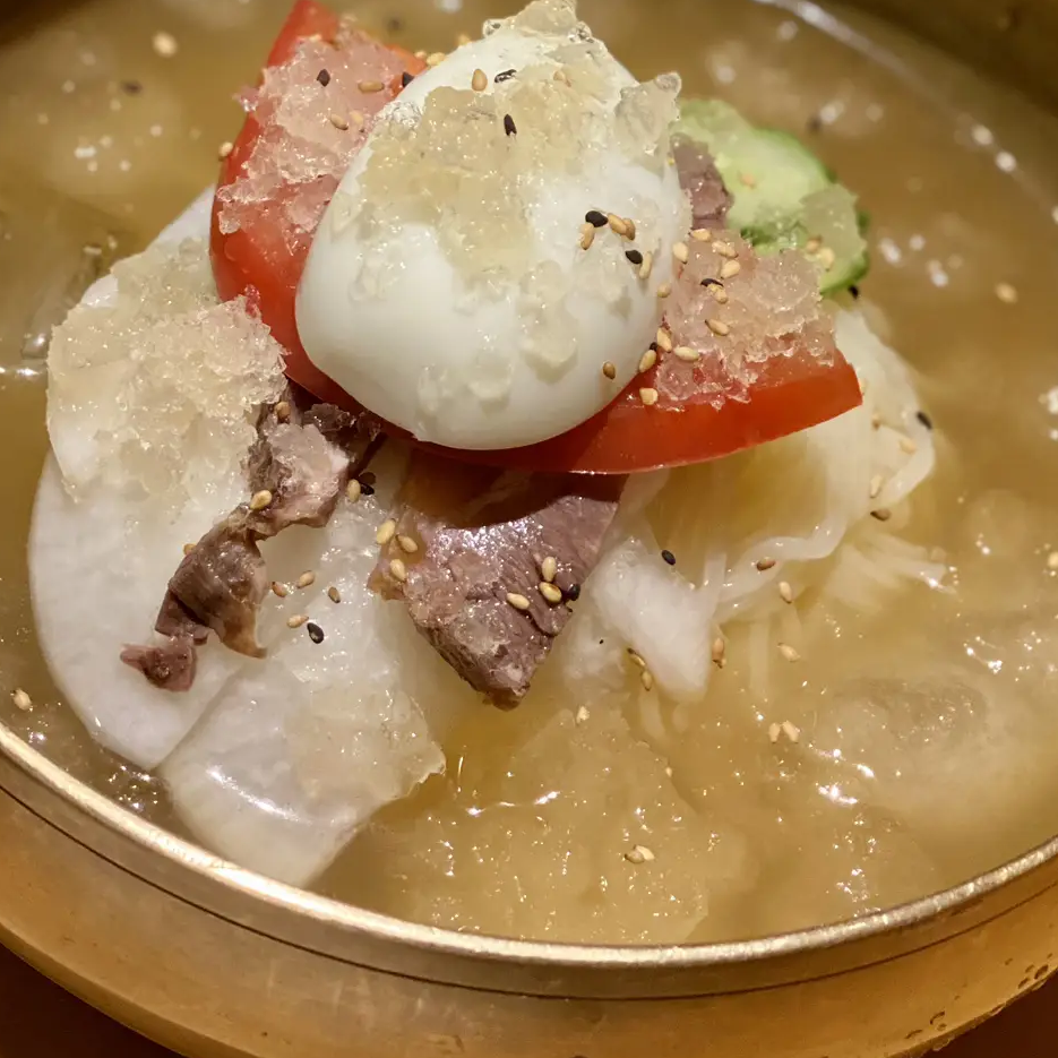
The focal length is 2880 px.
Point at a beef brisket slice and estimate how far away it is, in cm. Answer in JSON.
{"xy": [495, 564], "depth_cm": 32.2}
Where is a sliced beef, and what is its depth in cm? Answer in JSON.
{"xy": [230, 545], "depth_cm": 31.6}
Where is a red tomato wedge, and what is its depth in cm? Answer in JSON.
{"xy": [696, 310], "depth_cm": 33.0}
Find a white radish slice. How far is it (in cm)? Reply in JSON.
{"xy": [110, 613], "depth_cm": 32.8}
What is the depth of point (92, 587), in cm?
33.0
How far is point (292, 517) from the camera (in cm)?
31.8
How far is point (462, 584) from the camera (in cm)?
32.0
